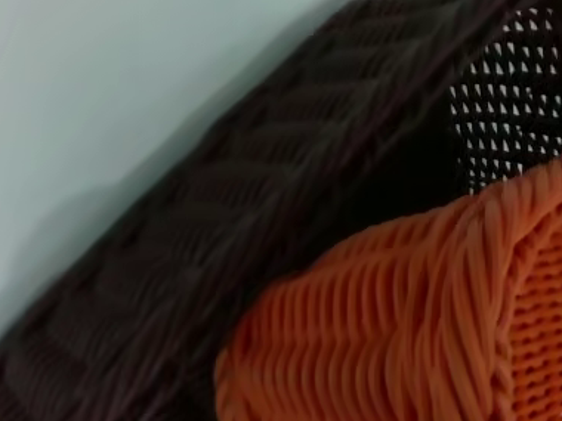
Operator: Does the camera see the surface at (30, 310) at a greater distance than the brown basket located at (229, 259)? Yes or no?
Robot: yes
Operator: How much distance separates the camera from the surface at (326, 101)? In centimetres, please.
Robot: About 29.0 centimetres.
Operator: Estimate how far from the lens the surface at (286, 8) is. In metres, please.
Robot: The depth is 0.348 metres.
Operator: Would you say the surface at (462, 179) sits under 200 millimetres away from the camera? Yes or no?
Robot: no
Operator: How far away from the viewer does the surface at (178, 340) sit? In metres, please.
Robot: It's 0.225 metres away.
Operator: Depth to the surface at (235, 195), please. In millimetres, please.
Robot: Close to 268 millimetres.
